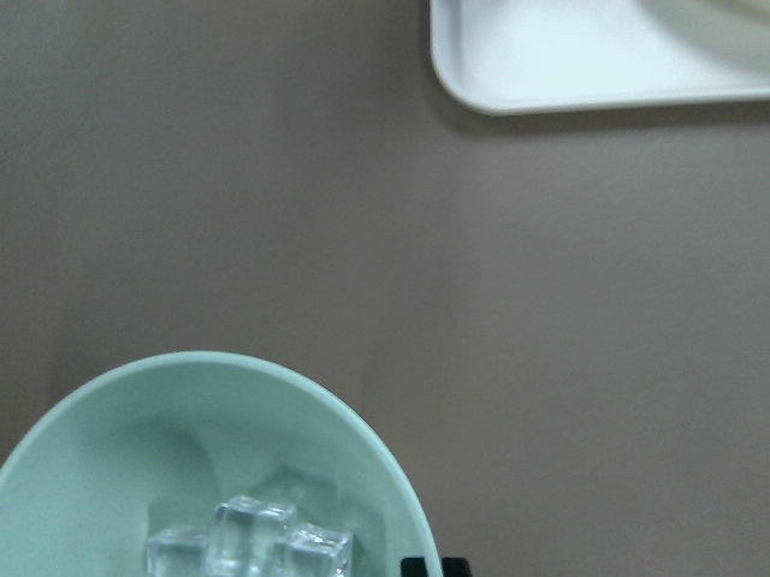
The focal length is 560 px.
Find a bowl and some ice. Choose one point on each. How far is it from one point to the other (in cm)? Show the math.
Bowl: at (172, 433), depth: about 18.2 cm
Ice: at (177, 547), depth: about 18.3 cm
Gap across the image: about 3.8 cm
Depth gap = 18.3 - 18.2 = 0.1 cm
Total distance = sqrt(gap across the image^2 + depth gap^2) = sqrt(3.8^2 + 0.1^2) = 3.8 cm
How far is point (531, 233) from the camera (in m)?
0.259
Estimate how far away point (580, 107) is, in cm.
26.4
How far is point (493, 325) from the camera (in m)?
0.254
